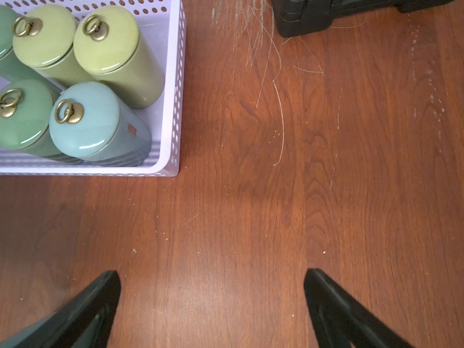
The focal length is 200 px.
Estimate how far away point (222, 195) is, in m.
0.252
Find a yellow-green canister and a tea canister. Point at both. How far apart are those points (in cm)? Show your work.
Yellow-green canister: pixel (43, 30), depth ≈ 21.9 cm
Tea canister: pixel (113, 51), depth ≈ 20.7 cm
Offset across the image ≈ 8.9 cm
Depth offset = 21.9 − 20.7 = 1.2 cm
Straight-line distance = √(offset across the image² + depth offset²) = √(8.9² + 1.2²) = 9.0 cm
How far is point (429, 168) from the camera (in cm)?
22.7
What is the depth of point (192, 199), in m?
0.257
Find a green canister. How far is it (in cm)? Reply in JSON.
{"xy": [22, 104], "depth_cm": 20.8}
